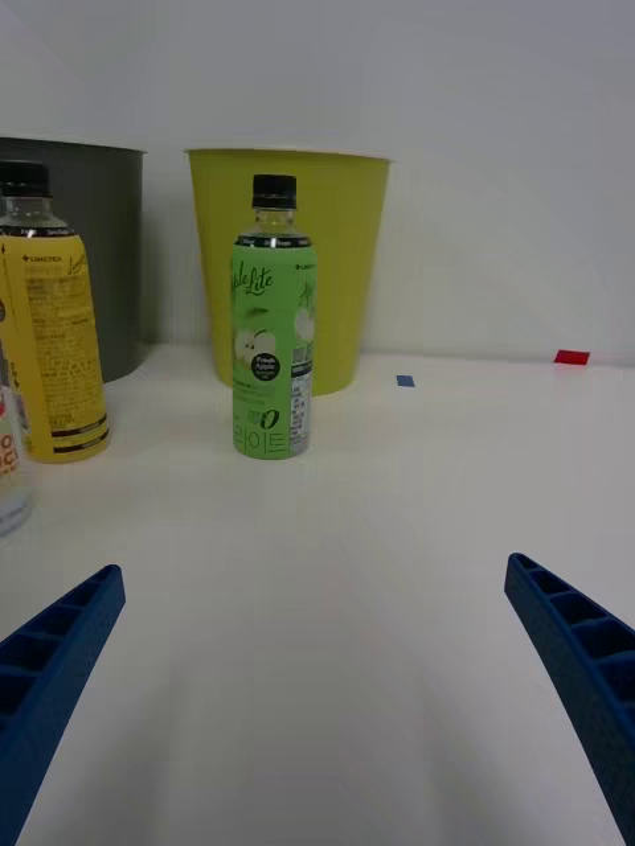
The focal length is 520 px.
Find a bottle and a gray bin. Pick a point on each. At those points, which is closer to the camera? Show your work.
Bottle: pixel (274, 278), depth ≈ 35.2 cm
Gray bin: pixel (102, 198), depth ≈ 47.9 cm
Compare the depths: 35.2 < 47.9
Closer to the camera: bottle
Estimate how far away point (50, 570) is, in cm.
28.9
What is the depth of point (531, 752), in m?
0.207
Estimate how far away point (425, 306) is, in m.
0.679
